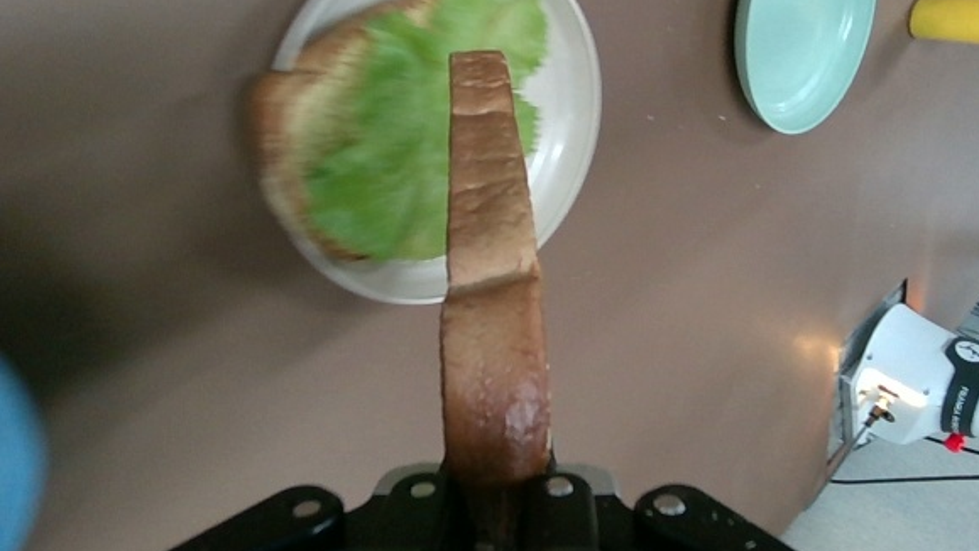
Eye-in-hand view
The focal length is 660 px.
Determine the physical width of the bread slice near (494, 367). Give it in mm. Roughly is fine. 19 mm
